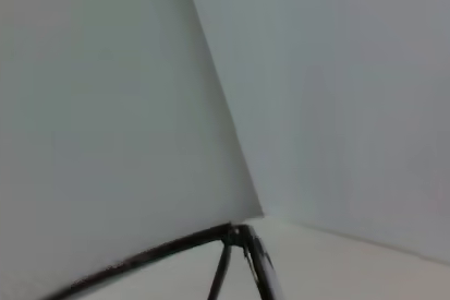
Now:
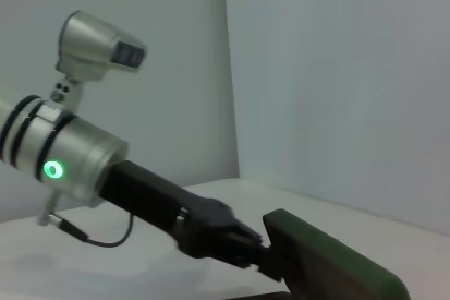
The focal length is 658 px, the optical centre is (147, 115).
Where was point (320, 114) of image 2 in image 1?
[335, 147]
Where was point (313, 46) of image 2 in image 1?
[309, 75]
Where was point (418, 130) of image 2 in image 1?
[445, 163]
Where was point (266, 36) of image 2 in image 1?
[260, 66]
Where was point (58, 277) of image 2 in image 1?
out of view
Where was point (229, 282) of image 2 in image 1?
out of view
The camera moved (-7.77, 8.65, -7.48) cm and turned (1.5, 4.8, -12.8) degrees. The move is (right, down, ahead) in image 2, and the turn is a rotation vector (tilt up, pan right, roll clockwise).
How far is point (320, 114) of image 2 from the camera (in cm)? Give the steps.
Same point in image 1: (335, 147)
Lens distortion: small
With the camera's turn undone = (335, 147) rotated by (-1.5, -4.8, 12.8) degrees = (264, 198)
Parallax in y = 198 - 114 = 84 px
Pixels from centre = 198 - 115 = 83 px
Depth = (focal length × move down - pixels from centre × move ahead) / parallax = (658 × 8.65 - 83 × (-7.48)) / 84 = (5691.7 - (-620.84)) / 84 = 6312.54 / 84 = 75.1 cm
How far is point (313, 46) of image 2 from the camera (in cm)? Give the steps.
Same point in image 1: (309, 75)
Lens distortion: small
With the camera's turn undone = (309, 75) rotated by (-1.5, -4.8, 12.8) degrees = (255, 123)
Parallax in y = 123 - 46 = 77 px
Pixels from centre = 123 - 115 = 8 px
Depth = (focal length × move down - pixels from centre × move ahead) / parallax = (658 × 8.65 - 8 × (-7.48)) / 77 = (5691.7 - (-59.84)) / 77 = 5751.54 / 77 = 74.7 cm
